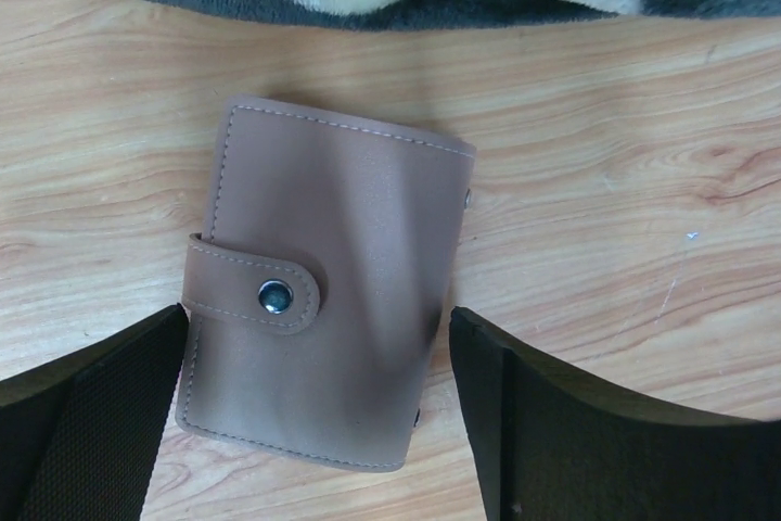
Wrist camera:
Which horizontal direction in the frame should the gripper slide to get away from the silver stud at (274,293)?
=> right
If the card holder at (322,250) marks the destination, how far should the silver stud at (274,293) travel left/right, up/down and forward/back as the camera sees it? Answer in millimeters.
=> right: 13, up: 12, forward: 1
